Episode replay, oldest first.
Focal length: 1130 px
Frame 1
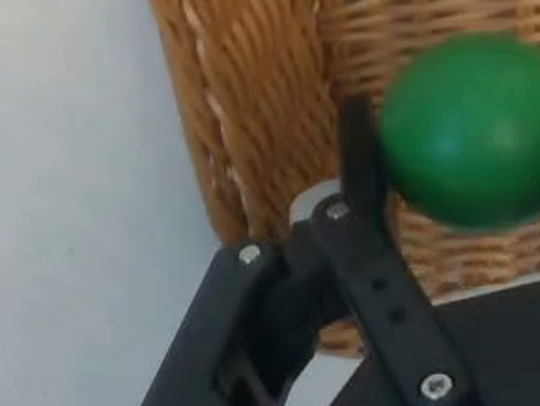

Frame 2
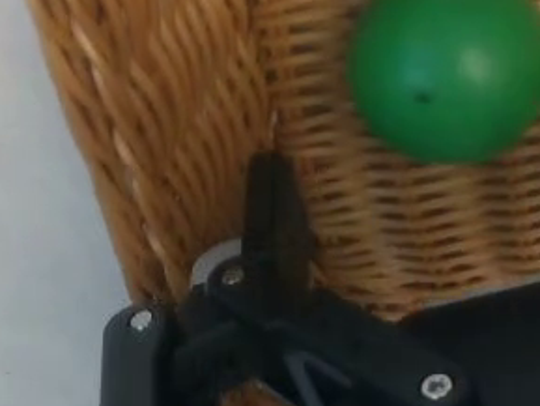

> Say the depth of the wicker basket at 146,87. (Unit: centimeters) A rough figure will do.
Roughly 24 cm.
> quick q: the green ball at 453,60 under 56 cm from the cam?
Yes.
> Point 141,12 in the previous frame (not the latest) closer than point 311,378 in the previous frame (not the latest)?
Yes.
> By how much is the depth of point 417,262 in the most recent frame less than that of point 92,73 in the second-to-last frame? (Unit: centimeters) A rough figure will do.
6 cm.
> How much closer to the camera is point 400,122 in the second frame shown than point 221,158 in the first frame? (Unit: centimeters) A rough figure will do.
6 cm.
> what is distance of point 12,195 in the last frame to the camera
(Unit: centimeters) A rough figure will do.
Roughly 33 cm.
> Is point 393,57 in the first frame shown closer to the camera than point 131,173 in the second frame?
No.
